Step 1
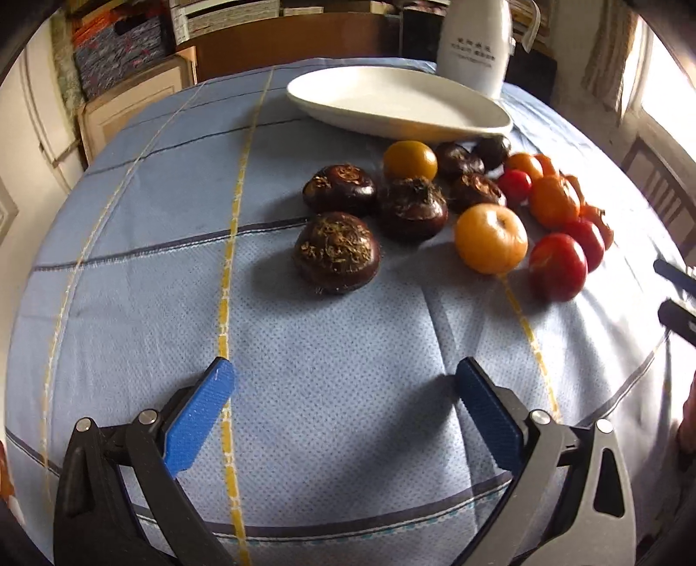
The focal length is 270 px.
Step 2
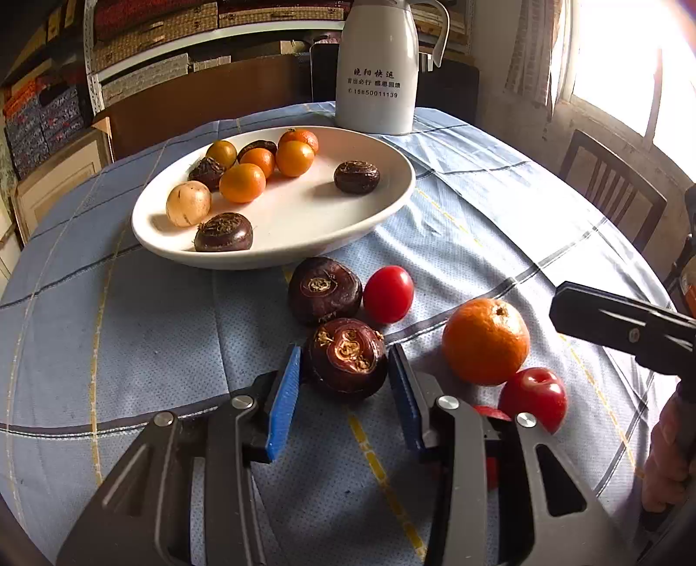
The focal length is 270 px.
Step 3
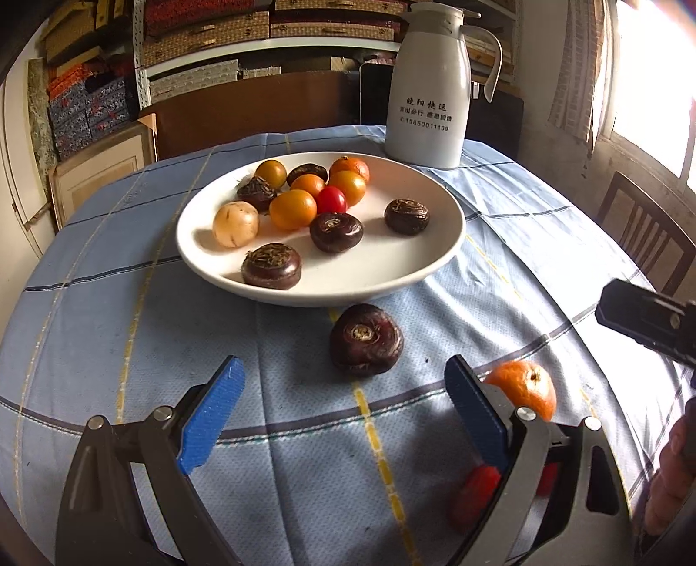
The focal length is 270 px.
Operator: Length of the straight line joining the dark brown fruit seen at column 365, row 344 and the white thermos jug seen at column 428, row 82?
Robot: roughly 0.387m
